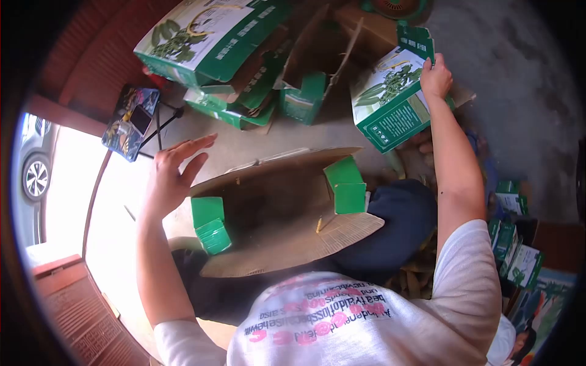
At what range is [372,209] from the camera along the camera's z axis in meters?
0.38

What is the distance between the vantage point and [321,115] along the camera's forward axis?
0.75 metres

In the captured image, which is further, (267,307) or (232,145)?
(232,145)

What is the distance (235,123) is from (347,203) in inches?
18.67

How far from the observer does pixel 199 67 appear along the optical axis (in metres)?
0.31

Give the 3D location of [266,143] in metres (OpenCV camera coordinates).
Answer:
(-0.161, -0.153, 0.732)

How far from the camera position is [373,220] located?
0.33 metres

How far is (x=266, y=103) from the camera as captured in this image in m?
0.60

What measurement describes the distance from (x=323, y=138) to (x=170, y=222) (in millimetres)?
747

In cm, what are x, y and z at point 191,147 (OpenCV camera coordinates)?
(-15.0, -4.5, 20.8)

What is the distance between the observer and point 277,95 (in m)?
0.62

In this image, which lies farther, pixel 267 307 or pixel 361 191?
pixel 361 191

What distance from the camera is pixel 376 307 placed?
0.20 metres

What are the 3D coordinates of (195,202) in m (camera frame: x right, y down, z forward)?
(-0.230, 0.043, 0.338)

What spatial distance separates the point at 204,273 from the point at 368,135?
493 mm

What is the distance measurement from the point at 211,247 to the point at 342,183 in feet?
0.99

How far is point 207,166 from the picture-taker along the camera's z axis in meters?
0.69

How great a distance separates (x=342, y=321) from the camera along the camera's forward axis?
192mm

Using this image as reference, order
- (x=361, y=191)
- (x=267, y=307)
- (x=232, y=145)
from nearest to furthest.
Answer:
(x=267, y=307)
(x=361, y=191)
(x=232, y=145)

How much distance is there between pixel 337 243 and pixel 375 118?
0.32m

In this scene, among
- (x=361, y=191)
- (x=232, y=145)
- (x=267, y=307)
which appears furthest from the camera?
(x=232, y=145)

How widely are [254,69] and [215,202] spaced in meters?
0.40
